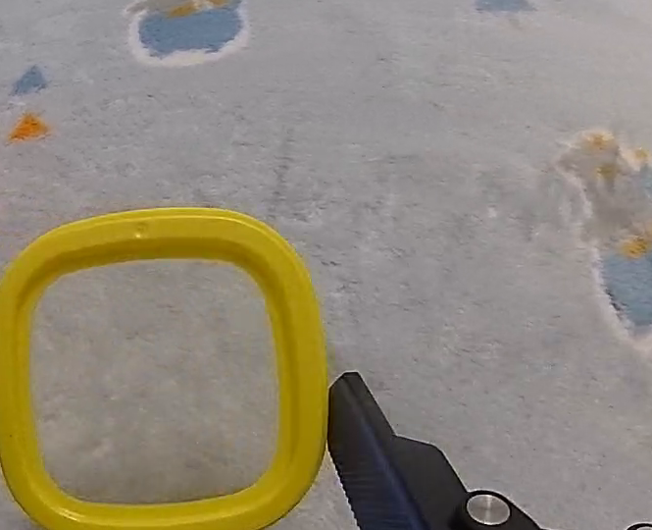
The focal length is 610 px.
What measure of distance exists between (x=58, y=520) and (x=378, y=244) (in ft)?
0.425

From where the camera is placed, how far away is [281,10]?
25.2cm

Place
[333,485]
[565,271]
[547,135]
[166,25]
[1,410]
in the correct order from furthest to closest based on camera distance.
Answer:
[166,25]
[547,135]
[565,271]
[333,485]
[1,410]

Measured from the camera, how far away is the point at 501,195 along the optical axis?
8.17 inches

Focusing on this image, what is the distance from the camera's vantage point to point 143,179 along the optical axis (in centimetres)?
20.4

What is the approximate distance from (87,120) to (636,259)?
0.214 meters

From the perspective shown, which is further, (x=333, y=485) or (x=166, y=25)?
(x=166, y=25)

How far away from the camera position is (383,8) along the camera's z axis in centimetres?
25.5

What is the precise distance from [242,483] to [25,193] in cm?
13.0

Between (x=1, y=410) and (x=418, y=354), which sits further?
(x=418, y=354)

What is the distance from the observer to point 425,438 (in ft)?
0.543

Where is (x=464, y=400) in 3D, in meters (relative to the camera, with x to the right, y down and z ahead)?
(0.042, 0.039, 0.172)

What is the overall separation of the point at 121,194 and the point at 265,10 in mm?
113

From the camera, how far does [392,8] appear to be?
25.5 cm

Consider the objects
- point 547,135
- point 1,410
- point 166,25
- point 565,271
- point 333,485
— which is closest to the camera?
point 1,410

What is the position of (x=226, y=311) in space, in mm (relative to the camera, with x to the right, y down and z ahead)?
(-30, 14, 181)

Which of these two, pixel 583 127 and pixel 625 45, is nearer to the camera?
pixel 583 127

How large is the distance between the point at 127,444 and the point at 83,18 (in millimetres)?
197

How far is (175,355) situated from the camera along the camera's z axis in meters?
0.174

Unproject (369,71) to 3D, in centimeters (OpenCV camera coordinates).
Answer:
(2.0, -7.6, 23.4)

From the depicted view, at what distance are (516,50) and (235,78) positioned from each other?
0.408 ft

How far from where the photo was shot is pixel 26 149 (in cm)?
20.9

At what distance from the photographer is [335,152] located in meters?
0.213
